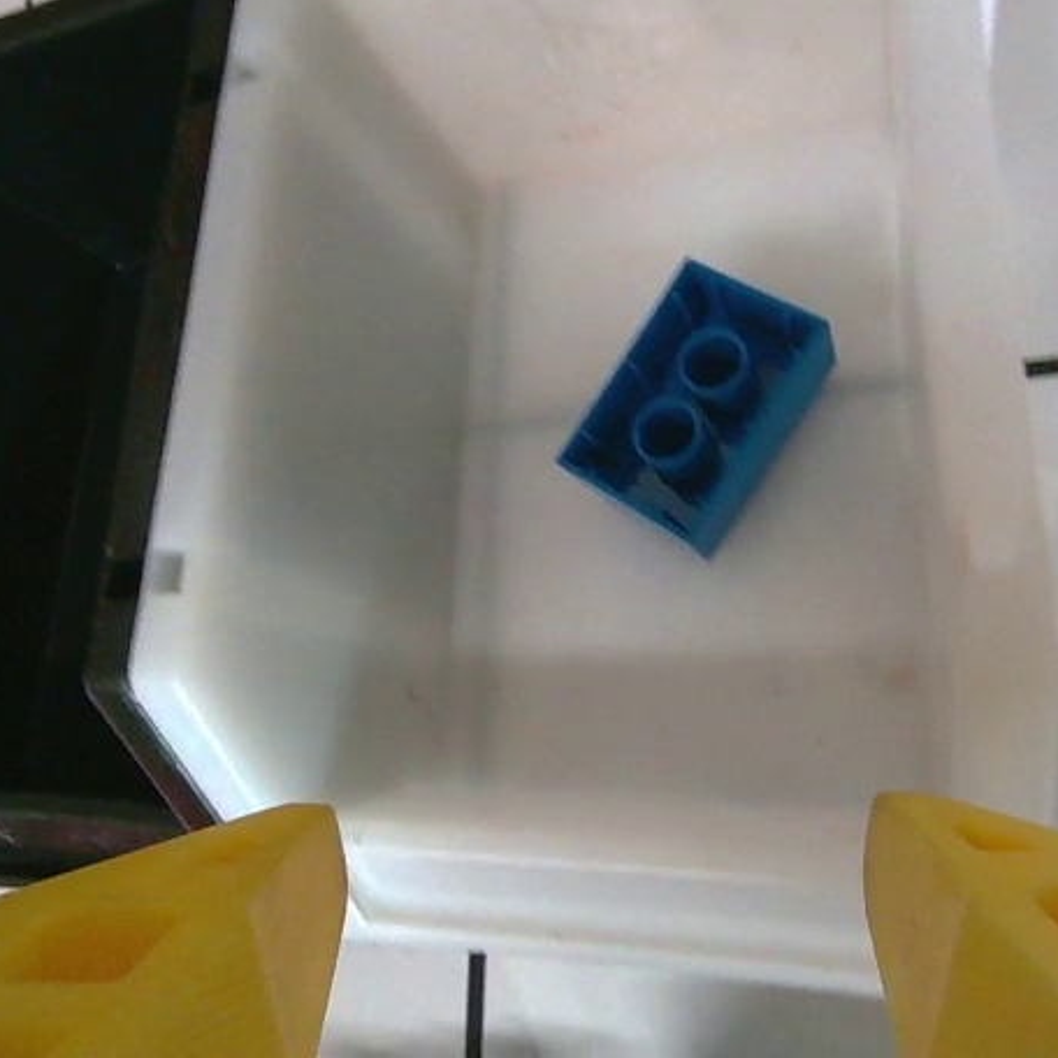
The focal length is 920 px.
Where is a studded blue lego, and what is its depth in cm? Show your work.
Location: (722, 374)
Edges: (626, 351), (780, 450)
Size in the image = sqrt((780 - 626)**2 + (450 - 351)**2) = 183 px
Real size ~ 3.5 cm
Distance = focal length * real size / size in the image = 920 * 3.5 / 183 = 17.6 cm
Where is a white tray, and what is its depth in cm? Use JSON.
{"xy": [592, 738], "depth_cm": 18.4}
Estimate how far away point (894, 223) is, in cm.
18.7
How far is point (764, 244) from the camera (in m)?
0.20
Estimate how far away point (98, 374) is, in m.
0.26
